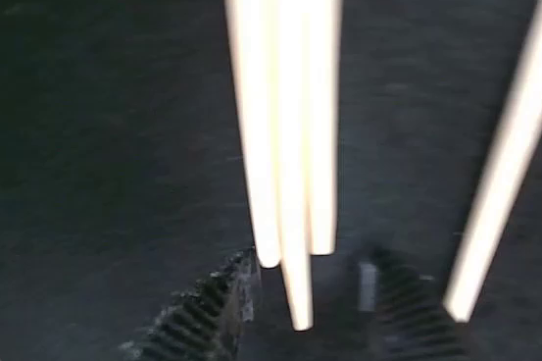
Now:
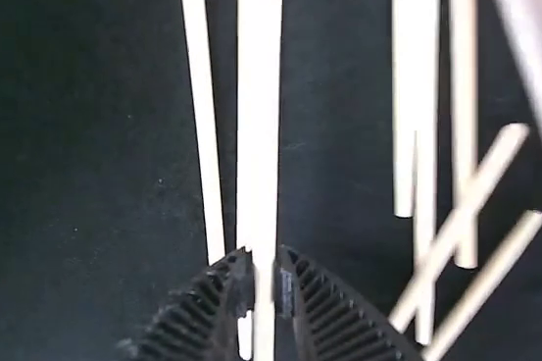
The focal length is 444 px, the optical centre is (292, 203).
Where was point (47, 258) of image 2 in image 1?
[191, 191]
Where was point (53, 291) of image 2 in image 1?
[189, 237]
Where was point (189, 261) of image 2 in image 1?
[387, 222]
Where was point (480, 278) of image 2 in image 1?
out of view
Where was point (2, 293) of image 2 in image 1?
[118, 231]
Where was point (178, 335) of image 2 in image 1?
on the gripper
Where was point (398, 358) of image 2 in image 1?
on the gripper
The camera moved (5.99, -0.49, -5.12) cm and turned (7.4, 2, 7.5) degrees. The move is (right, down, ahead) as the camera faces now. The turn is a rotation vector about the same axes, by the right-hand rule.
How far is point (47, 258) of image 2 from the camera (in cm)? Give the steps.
Match in image 1: (191, 191)
Lens distortion: small
With the camera's turn undone = (191, 191) rotated by (-7.4, -2, -7.5) degrees = (177, 263)
Disparity in x = 177 - 47 = 130 px
Pixels from centre = 177 - 292 = -115 px
Depth = (focal length * move right - pixels from centre * move ahead) / disparity = (444 * 5.99 - (-115) * (-5.12)) / 130 = (2659.56 - 588.8) / 130 = 2070.76 / 130 = 15.9 cm
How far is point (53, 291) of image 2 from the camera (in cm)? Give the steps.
Match in image 1: (189, 237)
Lens distortion: small
With the camera's turn undone = (189, 237) rotated by (-7.4, -2, -7.5) degrees = (180, 311)
Disparity in x = 180 - 53 = 127 px
Pixels from centre = 180 - 292 = -112 px
Depth = (focal length * move right - pixels from centre * move ahead) / disparity = (444 * 5.99 - (-112) * (-5.12)) / 127 = (2659.56 - 573.44) / 127 = 2086.12 / 127 = 16.4 cm
